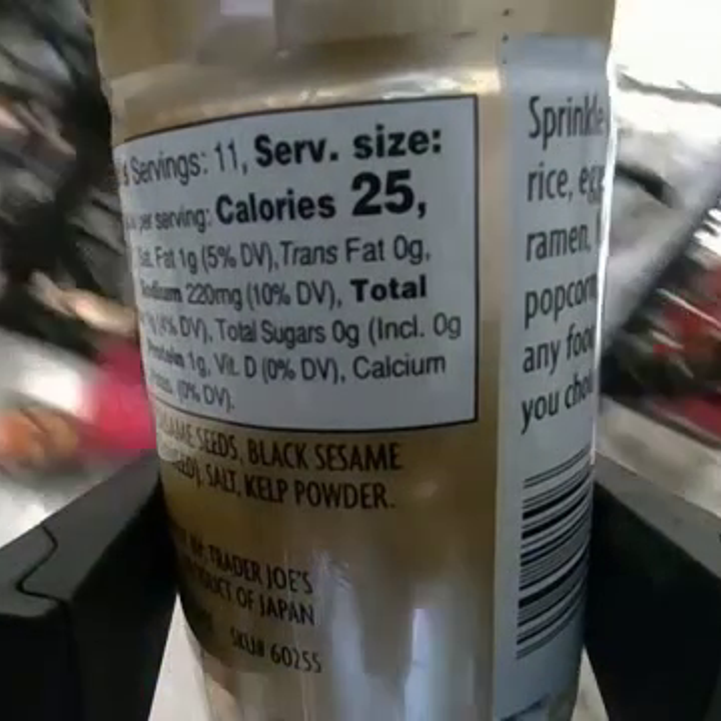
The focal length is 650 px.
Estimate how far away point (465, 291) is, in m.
0.063
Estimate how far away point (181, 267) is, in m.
0.068
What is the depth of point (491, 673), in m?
0.075
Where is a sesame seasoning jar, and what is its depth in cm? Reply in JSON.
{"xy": [351, 381], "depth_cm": 6.4}
